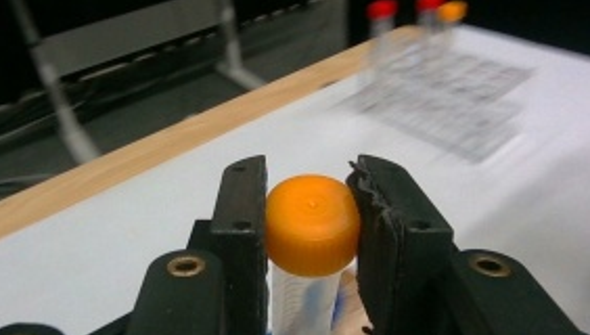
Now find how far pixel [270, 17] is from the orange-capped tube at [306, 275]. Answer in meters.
2.67 m.
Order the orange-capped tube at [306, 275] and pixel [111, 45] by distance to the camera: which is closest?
The orange-capped tube at [306, 275].
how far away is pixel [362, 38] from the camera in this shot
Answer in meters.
1.67 m.
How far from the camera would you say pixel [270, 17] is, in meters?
2.61 m.
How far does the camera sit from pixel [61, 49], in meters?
1.61 m.
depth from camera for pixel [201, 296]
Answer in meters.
0.06 m.
